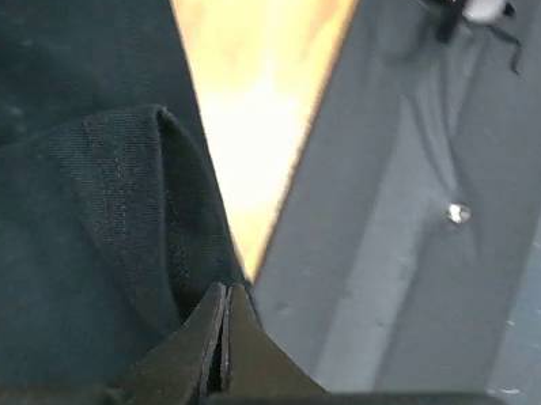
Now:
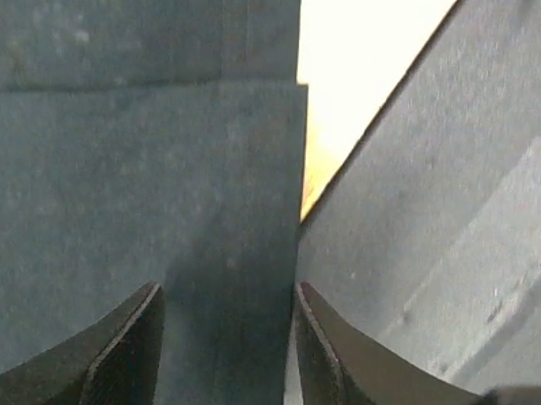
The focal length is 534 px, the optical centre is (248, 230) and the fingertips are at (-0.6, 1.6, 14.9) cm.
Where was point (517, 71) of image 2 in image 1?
[369, 117]
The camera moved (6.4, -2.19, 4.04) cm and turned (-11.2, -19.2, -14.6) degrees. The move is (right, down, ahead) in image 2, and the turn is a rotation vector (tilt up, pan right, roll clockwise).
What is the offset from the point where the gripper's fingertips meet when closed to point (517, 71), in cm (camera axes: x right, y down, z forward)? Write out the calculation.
Match in image 1: (369, 117)
Lens distortion: small
With the camera's turn undone = (369, 117) rotated by (11.2, 19.2, 14.6) degrees = (644, 42)
Disparity in x = 644 - 517 = 127 px
Pixels from centre = 644 - 248 = 396 px
Depth = (focal length * move right - pixels from centre * move ahead) / disparity = (534 * 6.4 - 396 * 4.04) / 127 = (3417.6 - 1599.84) / 127 = 1817.76 / 127 = 14.3 cm
Right of the camera = (x - centre x) * depth / focal length = (517 - 248) * 14.3 / 534 = 7.2 cm
Down from the camera = (y - centre y) * depth / focal length = (71 - 230) * 14.3 / 534 = -4.3 cm
From the fingertips = (right, down, depth) - fingertips = (7.2, -4.3, 14.3) - (-0.6, 1.6, 14.9) = (7.8, -5.9, -0.6) cm
If I closed now, would that point be between the fingertips? no
